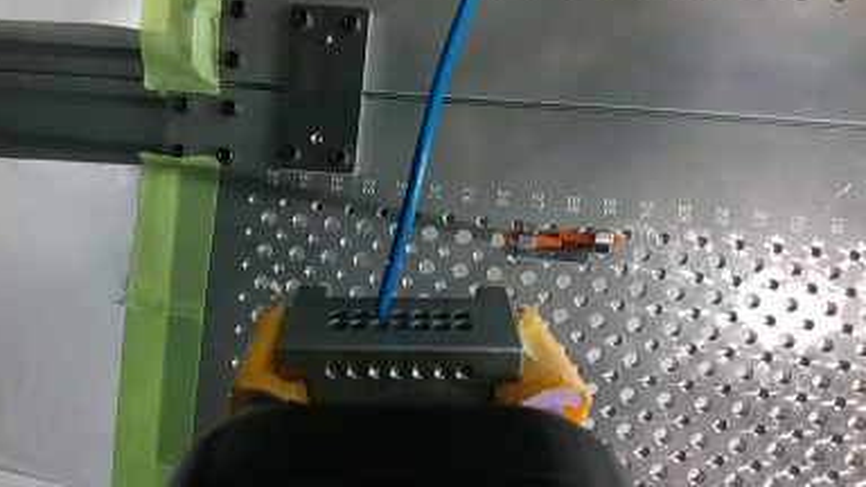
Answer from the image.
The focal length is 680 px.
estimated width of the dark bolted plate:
5.0 centimeters
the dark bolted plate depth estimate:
40.8 centimeters
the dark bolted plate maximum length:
9.8 centimeters
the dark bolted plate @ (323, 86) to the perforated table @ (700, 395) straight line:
27.9 centimeters
